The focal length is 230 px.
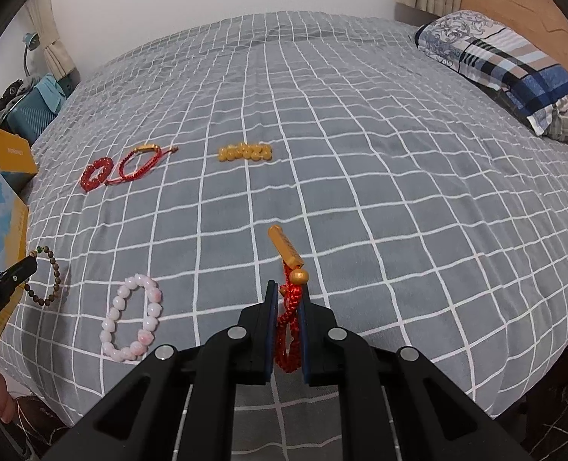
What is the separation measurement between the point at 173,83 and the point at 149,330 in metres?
0.590

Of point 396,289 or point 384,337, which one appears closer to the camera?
point 384,337

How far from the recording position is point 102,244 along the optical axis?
0.655ft

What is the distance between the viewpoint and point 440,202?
19.7 cm

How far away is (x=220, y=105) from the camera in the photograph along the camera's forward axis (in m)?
0.325

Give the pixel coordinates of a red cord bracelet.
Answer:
[287, 322]

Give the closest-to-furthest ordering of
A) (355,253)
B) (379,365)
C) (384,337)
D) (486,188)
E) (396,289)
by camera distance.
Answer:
(379,365) < (384,337) < (396,289) < (355,253) < (486,188)

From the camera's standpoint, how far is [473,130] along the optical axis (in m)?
0.252

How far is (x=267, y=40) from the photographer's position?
1.970 ft

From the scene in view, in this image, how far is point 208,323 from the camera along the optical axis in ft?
0.492

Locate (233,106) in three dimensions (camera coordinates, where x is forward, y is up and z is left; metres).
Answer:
(0.317, 0.190, 0.079)

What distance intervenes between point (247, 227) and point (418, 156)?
0.211 meters

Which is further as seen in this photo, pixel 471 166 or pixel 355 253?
pixel 471 166

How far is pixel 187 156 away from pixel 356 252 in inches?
8.63

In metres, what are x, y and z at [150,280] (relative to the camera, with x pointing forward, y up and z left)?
(0.166, -0.041, 0.110)

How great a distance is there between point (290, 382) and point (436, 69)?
81.0cm

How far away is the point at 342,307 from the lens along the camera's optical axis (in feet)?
0.507

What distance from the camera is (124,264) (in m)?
0.185
